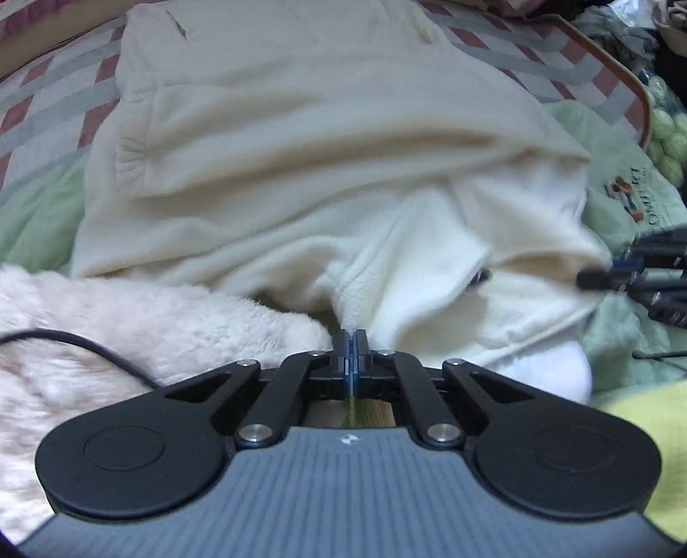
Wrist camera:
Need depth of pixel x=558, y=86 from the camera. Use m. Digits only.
0.521

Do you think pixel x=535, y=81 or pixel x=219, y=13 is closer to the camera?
pixel x=219, y=13

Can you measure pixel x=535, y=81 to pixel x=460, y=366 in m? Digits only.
0.668

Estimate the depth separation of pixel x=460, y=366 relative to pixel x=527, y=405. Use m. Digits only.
0.024

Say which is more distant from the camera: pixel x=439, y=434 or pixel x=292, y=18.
pixel x=292, y=18

